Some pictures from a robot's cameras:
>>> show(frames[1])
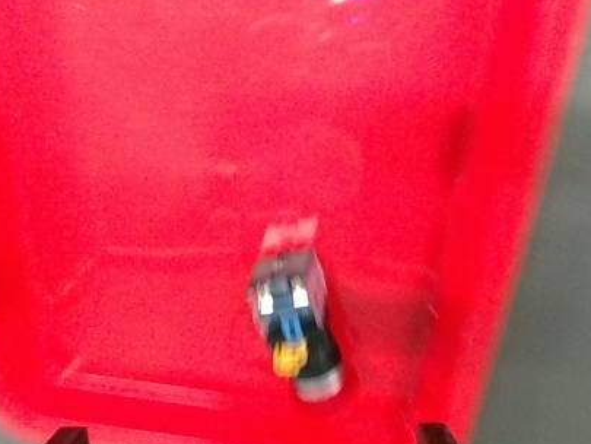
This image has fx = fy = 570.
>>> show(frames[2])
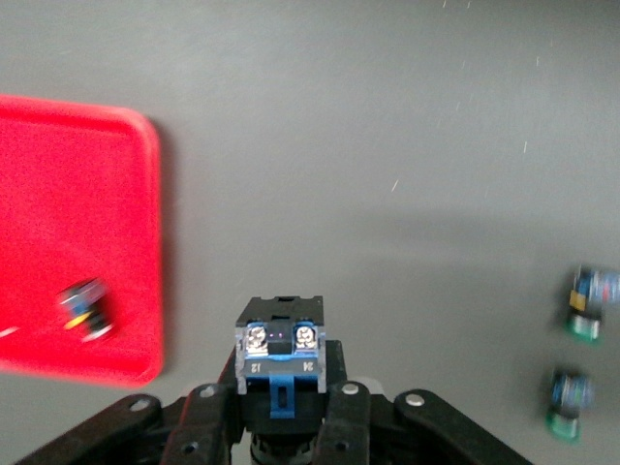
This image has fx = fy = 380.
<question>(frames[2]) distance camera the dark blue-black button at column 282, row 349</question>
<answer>About 4.6 inches</answer>
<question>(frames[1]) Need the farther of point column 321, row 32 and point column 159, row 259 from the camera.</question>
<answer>Point column 159, row 259</answer>
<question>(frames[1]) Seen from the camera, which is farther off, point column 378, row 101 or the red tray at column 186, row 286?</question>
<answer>The red tray at column 186, row 286</answer>
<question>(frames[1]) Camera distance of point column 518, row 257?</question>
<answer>About 10.4 inches</answer>
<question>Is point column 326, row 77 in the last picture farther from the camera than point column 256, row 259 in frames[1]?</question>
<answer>Yes</answer>
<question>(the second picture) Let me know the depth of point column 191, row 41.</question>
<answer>About 14.9 inches</answer>
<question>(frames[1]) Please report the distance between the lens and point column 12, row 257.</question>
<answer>About 11.4 inches</answer>
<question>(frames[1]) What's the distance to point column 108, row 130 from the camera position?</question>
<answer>About 10.2 inches</answer>
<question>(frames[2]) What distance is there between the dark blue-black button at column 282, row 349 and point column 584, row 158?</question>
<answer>About 16.5 inches</answer>
